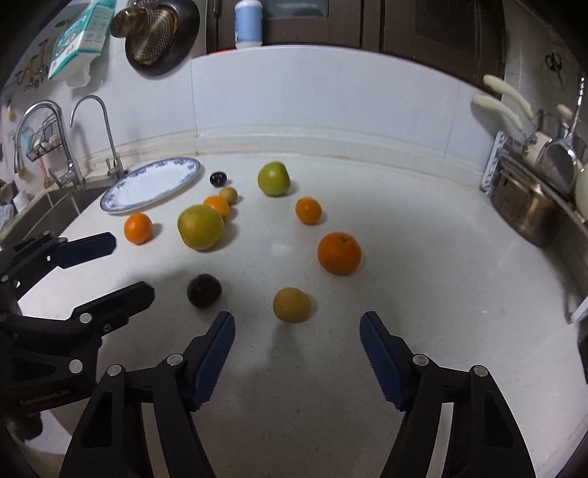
(1) Applying a synthetic depth-of-field filter focused right near the lens, which would lose less detail, the green fruit located at (272, 178) or the small dark fruit located at (205, 288)?
Solution: the small dark fruit
(2) If a function returns true when its first argument is nearer the camera, does `check(the green fruit located at (272, 178), the speckled tan fruit located at (290, 302))` return true?
Solution: no
(3) If I poke the blue-rimmed plate located at (158, 179) on its right side, will it slide toward the centre of the photo?
Solution: no
